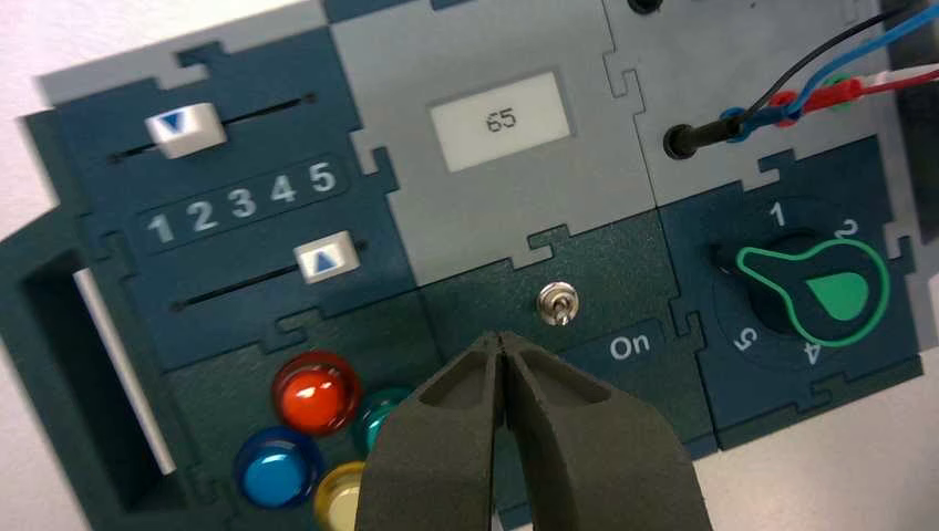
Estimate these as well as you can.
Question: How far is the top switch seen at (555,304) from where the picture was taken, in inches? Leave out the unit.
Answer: 7.4

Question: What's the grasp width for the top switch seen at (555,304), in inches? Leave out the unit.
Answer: 0.7

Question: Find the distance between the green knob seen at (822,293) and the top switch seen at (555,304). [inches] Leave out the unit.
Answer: 3.9

